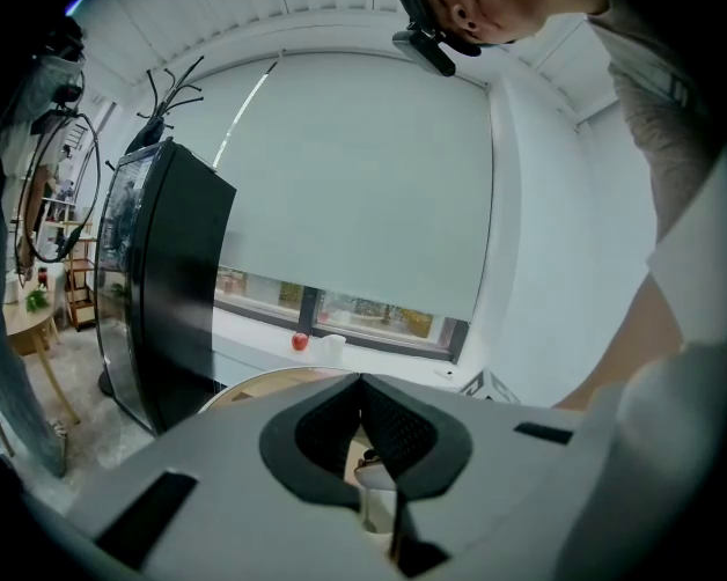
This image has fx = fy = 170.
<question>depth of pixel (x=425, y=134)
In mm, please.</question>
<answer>It's roughly 792 millimetres from the lens.</answer>
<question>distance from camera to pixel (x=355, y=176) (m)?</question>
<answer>Depth: 0.809 metres.</answer>
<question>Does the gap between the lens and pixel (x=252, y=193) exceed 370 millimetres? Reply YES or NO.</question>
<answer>YES</answer>
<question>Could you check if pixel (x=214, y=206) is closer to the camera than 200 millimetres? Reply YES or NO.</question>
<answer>NO</answer>
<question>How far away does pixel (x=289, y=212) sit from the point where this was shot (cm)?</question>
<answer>It's 81.8 centimetres away.</answer>
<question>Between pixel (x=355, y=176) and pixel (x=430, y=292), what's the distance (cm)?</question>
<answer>Roughly 71.6 centimetres in a straight line.</answer>
